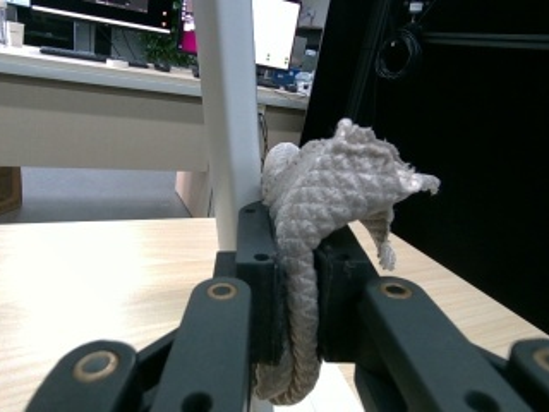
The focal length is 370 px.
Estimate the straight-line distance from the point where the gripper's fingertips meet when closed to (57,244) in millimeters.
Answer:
412

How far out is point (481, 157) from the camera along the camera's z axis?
1.181 metres

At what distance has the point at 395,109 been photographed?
1457 millimetres

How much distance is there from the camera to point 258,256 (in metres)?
0.079

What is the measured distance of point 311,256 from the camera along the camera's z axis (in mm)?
83

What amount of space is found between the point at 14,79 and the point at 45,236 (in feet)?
3.968

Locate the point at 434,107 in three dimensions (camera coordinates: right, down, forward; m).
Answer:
(0.557, -0.344, 1.321)

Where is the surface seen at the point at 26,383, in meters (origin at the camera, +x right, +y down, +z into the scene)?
(-0.181, 0.130, 0.260)

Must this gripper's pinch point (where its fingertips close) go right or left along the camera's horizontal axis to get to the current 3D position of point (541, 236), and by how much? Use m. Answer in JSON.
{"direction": "right", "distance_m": 0.718}

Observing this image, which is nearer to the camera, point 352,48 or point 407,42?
point 407,42

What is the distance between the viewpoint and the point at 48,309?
0.331 metres

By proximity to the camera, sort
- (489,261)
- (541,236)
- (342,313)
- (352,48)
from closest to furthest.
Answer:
(342,313), (541,236), (489,261), (352,48)

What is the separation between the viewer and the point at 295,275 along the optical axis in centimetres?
8.3

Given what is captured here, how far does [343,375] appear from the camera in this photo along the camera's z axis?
0.332 metres

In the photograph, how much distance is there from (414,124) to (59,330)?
1.347 m

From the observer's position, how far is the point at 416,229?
1379 millimetres

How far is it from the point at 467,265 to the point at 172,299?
1.103 metres

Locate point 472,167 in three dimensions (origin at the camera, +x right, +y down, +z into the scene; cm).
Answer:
(62.6, -12.2, 120.4)

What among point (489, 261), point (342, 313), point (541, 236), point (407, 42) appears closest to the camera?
point (342, 313)

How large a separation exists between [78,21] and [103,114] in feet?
1.876

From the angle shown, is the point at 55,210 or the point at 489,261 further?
the point at 55,210

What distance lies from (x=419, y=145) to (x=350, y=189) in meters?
1.399

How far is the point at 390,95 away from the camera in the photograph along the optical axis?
4.846ft

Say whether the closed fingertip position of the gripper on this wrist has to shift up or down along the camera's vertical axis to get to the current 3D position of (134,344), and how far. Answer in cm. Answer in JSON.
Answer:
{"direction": "down", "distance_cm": 11.2}

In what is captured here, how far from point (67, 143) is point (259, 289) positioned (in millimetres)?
1664

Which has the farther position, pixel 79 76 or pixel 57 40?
pixel 57 40

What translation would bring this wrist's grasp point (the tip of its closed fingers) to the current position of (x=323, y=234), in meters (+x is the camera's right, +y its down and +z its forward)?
(0.007, -0.001, -0.031)
